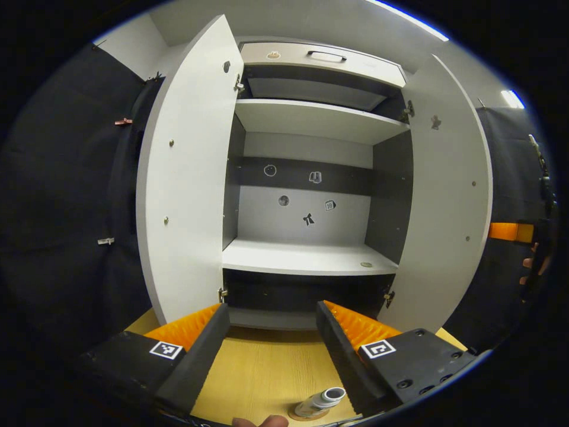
| deeper object, the spot at pixel (279, 293) vs the spot at pixel (351, 337) | the spot at pixel (279, 293) |
| distance the cabinet seen at (308, 178) to the spot at pixel (351, 337) | 747 mm |
| the cabinet seen at (308, 178) depth value | 785 mm |
| the spot at pixel (269, 219) observed depth | 791 mm |
| proximity winner the spot at pixel (386, 240) vs the spot at pixel (351, 237) | the spot at pixel (386, 240) |
